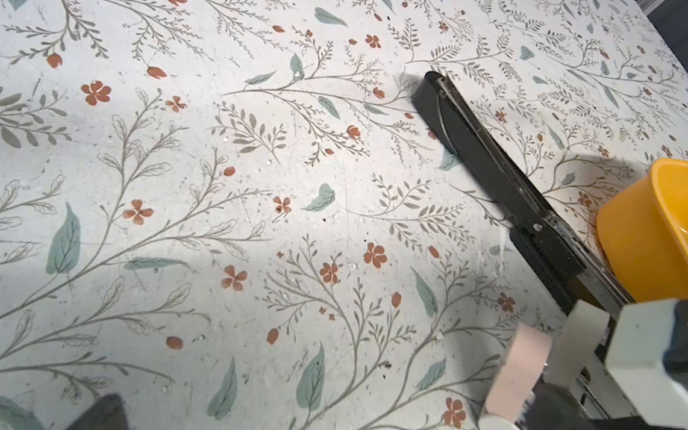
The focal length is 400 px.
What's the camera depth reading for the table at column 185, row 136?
249 mm
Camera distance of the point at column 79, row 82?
234 mm
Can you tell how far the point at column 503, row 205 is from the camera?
344 mm
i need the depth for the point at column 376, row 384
236 mm
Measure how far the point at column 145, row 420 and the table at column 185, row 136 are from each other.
147 mm
